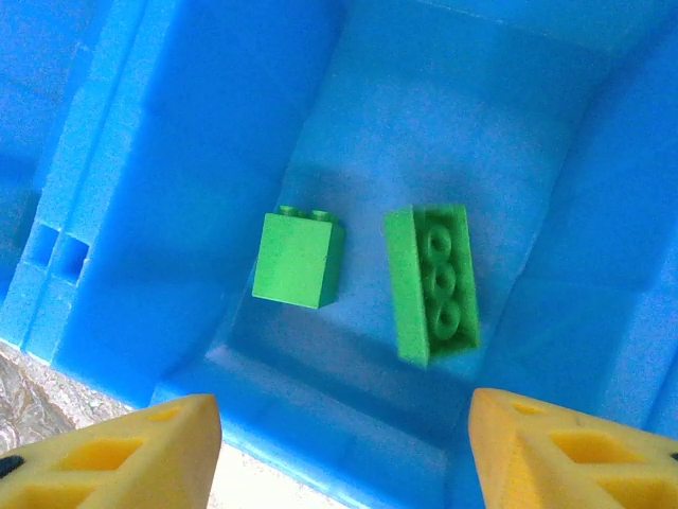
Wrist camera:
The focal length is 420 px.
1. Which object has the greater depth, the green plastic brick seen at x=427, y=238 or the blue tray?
The green plastic brick.
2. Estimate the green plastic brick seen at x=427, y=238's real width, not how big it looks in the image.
35 mm.
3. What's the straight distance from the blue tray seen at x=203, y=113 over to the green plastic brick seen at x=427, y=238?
96 mm.
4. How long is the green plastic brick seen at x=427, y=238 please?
61 mm.
